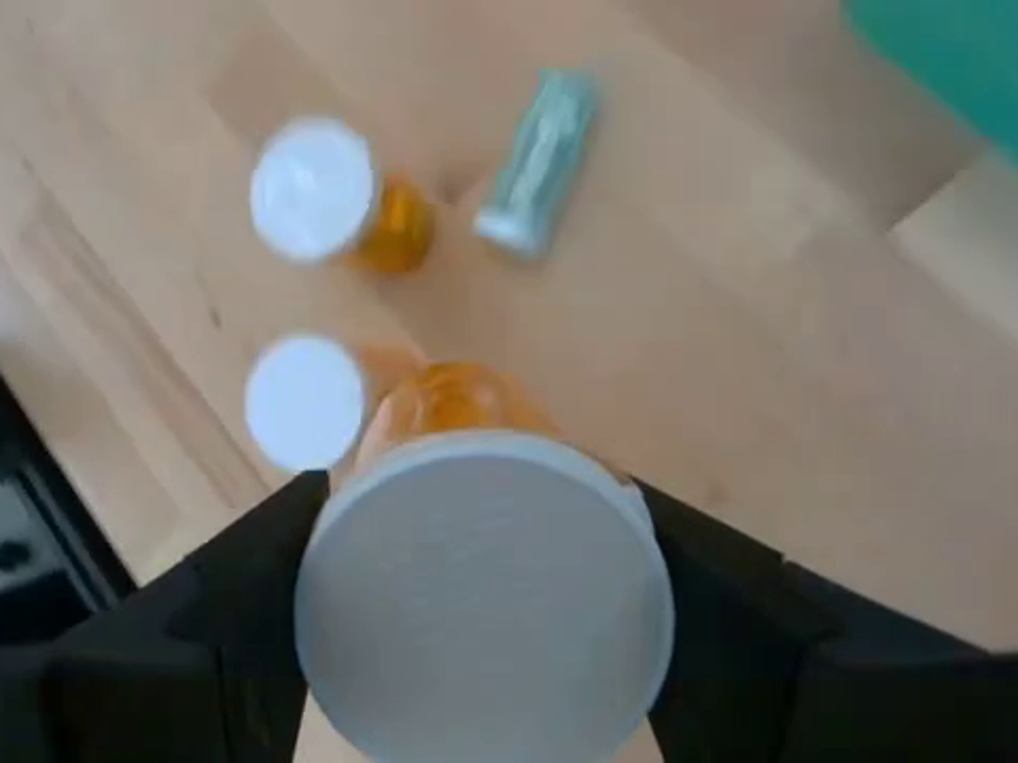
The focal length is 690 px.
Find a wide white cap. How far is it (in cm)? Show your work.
Pixel: (314, 179)
Opposite edges: (282, 252), (344, 127)
Span in the image = sqrt((344 - 282)^2 + (252 - 127)^2) = 140 px
Physical span ≈ 4.5 cm
Distance from the camera = focal length * physical span / span in the image = 690 * 4.5 / 140 = 22.2 cm
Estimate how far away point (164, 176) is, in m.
0.33
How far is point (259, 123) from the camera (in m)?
0.31
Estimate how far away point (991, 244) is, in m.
0.21
